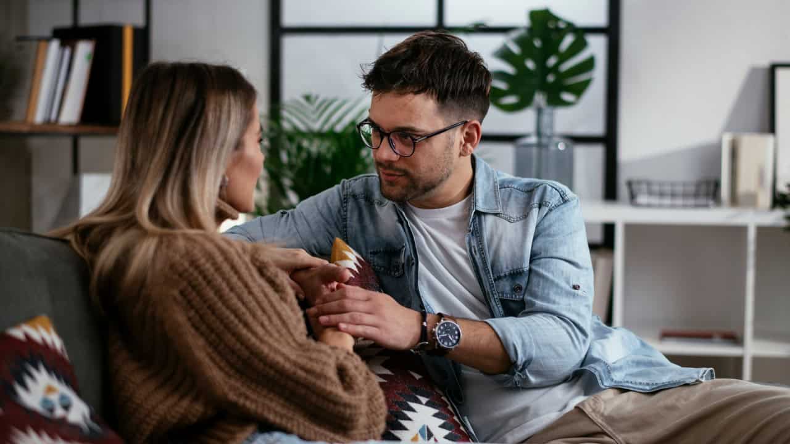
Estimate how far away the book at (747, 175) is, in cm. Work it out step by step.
Opposite edges: (747, 132), (747, 208)
True size ≈ 31.9 cm
Size in the image = 208 − 132 = 76 px
Focal length ≈ 770 px
Distance from the camera = focal length × true size / size in the image = 770 × 31.9 / 76 = 323.2 cm
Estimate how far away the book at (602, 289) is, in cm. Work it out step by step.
Opposite edges: (601, 248), (601, 319)
True size ≈ 31.6 cm
Size in the image = 319 − 248 = 71 px
Distance from the camera = focal length × true size / size in the image = 770 × 31.6 / 71 = 342.7 cm
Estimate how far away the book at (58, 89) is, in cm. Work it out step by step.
Opposite edges: (67, 44), (53, 123)
True size ≈ 32.8 cm
Size in the image = √((67 − 53)² + (123 − 44)²) = 80 px
Distance from the camera = focal length × true size / size in the image = 770 × 32.8 / 80 = 315.7 cm
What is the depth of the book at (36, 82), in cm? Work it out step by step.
Opposite edges: (41, 40), (32, 124)
True size ≈ 34.3 cm
Size in the image = √((41 − 32)² + (124 − 40)²) = 84 px
Distance from the camera = focal length × true size / size in the image = 770 × 34.3 / 84 = 314.4 cm
